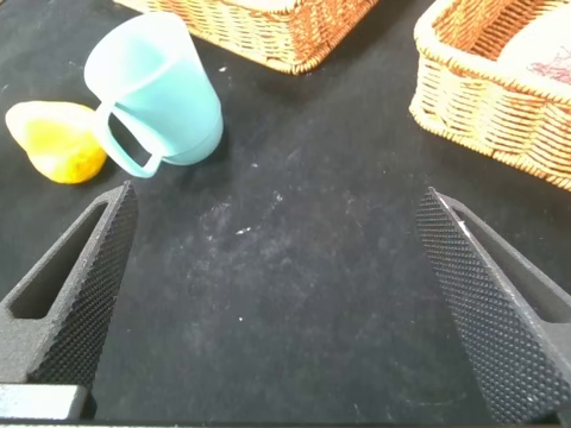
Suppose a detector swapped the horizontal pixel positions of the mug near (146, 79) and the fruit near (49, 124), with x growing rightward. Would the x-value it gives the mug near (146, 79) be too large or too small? too small
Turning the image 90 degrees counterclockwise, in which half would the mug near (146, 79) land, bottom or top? bottom
